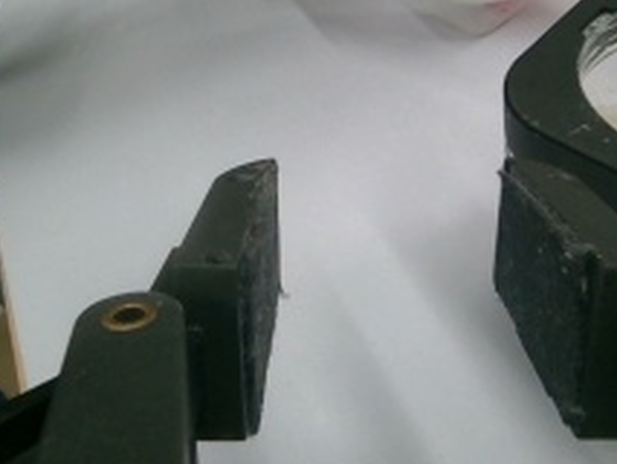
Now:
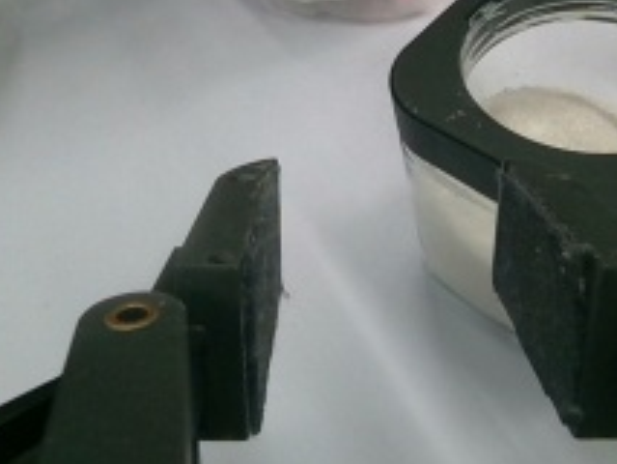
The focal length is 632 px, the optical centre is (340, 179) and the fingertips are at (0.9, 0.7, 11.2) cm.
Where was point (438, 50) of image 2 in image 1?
[555, 61]
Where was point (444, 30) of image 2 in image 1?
[558, 41]
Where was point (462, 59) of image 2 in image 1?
[579, 71]
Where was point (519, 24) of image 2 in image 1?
out of view
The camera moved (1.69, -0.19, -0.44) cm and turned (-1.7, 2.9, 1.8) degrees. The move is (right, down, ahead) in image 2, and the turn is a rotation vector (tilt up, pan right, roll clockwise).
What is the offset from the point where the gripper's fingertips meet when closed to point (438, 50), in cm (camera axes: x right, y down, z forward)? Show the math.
In image 1: (555, 61)
Lens distortion: small
With the camera's turn undone = (555, 61) rotated by (1.7, -2.9, -1.8) degrees = (517, 37)
Parallax in x = 517 − 438 = 79 px
Pixels from centre = 517 − 340 = 177 px
Depth = (focal length × move right − pixels from centre × move ahead) / parallax = (632 × 1.69 − 177 × (-0.44)) / 79 = (1068.08 − (-77.88)) / 79 = 1145.96 / 79 = 14.5 cm
Right of the camera = (x − centre x) × depth / focal length = (438 − 340) × 14.5 / 632 = 2.2 cm
Down from the camera = (y − centre y) × depth / focal length = (50 − 179) × 14.5 / 632 = -3.0 cm
Offset = (right, down, depth) − fingertips = (2.2, -3.0, 14.5) − (0.9, 0.7, 11.2) = (1.3, -3.7, 3.3) cm
Between the fingers? no
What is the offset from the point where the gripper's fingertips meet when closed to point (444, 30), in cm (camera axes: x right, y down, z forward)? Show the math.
In image 1: (558, 41)
Lens distortion: small
With the camera's turn undone = (558, 41) rotated by (1.7, -2.9, -1.8) degrees = (520, 17)
Parallax in x = 520 − 444 = 76 px
Pixels from centre = 520 − 340 = 180 px
Depth = (focal length × move right − pixels from centre × move ahead) / parallax = (632 × 1.69 − 180 × (-0.44)) / 76 = (1068.08 − (-79.2)) / 76 = 1147.28 / 76 = 15.1 cm
Right of the camera = (x − centre x) × depth / focal length = (444 − 340) × 15.1 / 632 = 2.5 cm
Down from the camera = (y − centre y) × depth / focal length = (30 − 179) × 15.1 / 632 = -3.6 cm
Offset = (right, down, depth) − fingertips = (2.5, -3.6, 15.1) − (0.9, 0.7, 11.2) = (1.6, -4.3, 3.9) cm
Between the fingers? no
